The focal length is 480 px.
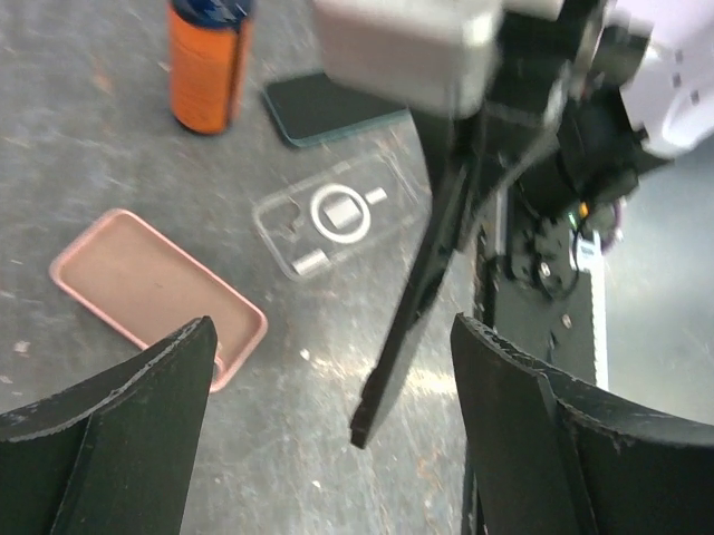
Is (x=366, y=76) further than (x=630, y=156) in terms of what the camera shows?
No

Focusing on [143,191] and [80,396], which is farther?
[143,191]

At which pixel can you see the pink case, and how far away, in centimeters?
[154,292], 36.5 centimeters

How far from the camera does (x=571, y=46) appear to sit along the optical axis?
0.142m

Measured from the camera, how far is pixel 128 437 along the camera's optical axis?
0.084 metres

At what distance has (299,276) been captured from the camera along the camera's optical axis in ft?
1.345

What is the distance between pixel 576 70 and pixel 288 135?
1.061 feet

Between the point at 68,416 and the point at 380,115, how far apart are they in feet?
1.482

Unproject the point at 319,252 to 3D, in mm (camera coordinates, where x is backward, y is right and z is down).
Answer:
(-422, -33, -13)

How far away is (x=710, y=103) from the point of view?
1.093 ft

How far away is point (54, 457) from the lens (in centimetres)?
6.2

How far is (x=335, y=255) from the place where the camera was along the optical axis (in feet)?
1.401

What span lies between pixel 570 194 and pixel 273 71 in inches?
12.05

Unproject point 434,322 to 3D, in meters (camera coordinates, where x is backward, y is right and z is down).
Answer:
(-0.439, 0.069, 0.050)

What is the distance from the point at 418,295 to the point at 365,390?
0.052m

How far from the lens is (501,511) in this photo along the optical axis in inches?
4.20

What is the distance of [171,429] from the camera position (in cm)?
10.6

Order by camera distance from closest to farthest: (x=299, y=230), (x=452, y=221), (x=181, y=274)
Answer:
(x=452, y=221)
(x=181, y=274)
(x=299, y=230)
